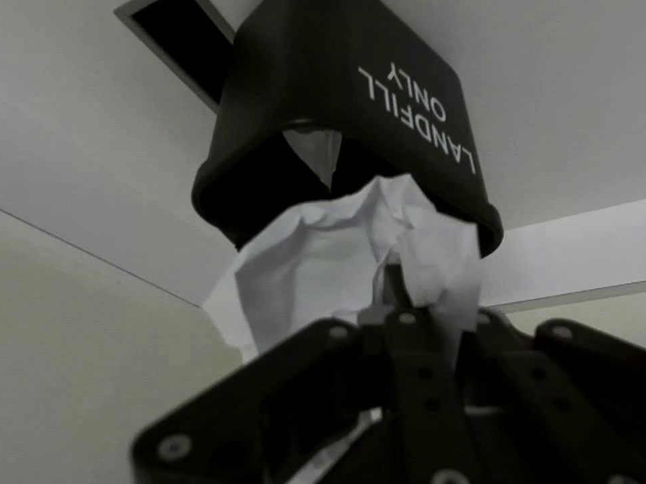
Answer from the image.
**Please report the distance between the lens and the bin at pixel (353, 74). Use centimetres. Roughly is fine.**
27

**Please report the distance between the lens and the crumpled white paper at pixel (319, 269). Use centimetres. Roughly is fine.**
17

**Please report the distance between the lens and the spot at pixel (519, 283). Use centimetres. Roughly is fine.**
64

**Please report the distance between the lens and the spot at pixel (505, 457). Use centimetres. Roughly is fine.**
8

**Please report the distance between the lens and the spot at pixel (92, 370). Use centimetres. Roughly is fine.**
56

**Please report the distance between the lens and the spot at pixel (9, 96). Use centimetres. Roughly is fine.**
44

